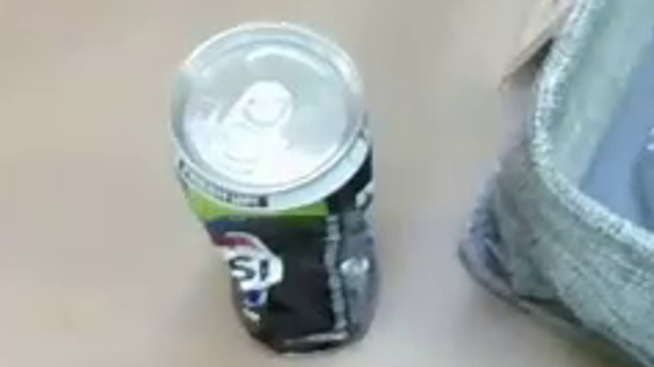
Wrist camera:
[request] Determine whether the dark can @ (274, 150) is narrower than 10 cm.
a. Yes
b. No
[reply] a. Yes
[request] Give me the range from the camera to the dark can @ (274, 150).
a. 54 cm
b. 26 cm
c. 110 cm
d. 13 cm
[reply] b. 26 cm
